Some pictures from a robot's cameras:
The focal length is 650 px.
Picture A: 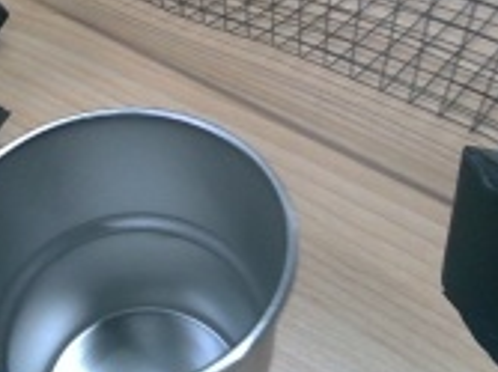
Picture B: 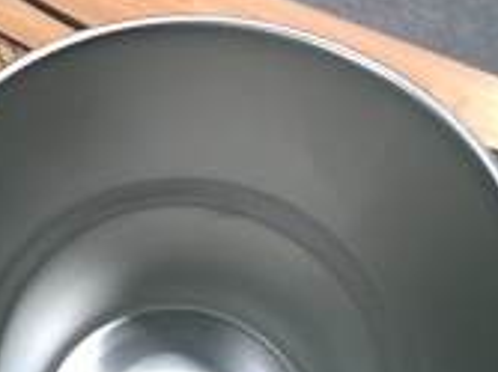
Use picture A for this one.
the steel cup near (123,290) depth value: 207mm
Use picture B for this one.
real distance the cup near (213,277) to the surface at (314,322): 21mm
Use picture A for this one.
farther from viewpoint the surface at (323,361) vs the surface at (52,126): the surface at (323,361)
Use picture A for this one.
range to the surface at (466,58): 310mm
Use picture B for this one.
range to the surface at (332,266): 109mm
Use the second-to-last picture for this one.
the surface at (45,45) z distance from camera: 320mm
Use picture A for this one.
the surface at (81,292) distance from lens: 199mm
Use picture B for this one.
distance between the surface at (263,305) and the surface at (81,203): 40mm
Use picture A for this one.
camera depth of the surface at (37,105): 287mm
